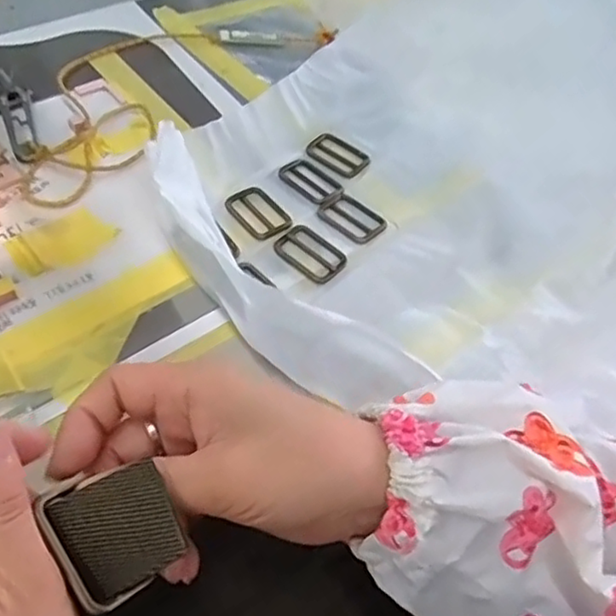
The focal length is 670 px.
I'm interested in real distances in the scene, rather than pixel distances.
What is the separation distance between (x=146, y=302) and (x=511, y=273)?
0.744 feet

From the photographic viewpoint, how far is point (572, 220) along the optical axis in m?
0.43

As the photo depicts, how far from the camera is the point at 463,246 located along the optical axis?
0.44 metres

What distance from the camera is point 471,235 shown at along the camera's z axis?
1.454 feet

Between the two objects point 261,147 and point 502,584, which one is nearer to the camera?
point 502,584

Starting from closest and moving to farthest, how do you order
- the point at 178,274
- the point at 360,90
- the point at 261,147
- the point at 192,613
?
the point at 192,613 < the point at 178,274 < the point at 261,147 < the point at 360,90

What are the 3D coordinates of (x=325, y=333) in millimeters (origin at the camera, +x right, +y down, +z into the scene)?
(9, 13, 341)

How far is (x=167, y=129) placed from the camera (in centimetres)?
40.9

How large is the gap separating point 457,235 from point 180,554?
28.7cm

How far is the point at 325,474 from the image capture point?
0.742 ft

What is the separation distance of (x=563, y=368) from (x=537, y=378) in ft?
0.06

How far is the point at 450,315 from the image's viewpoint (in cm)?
40.6

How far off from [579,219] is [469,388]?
209mm

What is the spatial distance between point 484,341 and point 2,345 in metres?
0.28

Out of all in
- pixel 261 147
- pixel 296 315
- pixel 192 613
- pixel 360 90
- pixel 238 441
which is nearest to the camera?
pixel 238 441

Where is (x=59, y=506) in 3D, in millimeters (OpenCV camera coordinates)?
(-82, 66, 219)

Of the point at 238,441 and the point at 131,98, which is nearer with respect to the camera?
the point at 238,441

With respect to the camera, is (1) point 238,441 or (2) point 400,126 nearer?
(1) point 238,441

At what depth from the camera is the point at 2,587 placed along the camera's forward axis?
0.19m

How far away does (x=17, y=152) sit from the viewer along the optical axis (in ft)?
1.50

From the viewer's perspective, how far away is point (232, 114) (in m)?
0.45

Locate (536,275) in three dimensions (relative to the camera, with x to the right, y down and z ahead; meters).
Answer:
(0.143, -0.020, 0.420)

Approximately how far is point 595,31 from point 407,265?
0.23 metres
